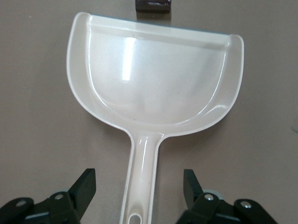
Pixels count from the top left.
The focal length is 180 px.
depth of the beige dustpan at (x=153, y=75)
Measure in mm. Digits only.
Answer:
269
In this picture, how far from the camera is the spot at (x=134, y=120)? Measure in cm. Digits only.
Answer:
25.5
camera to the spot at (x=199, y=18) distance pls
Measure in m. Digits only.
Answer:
0.284
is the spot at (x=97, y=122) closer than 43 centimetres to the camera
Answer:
yes
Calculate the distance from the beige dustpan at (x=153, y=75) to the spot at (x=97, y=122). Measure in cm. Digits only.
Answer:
10.9
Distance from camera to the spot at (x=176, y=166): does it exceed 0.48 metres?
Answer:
no
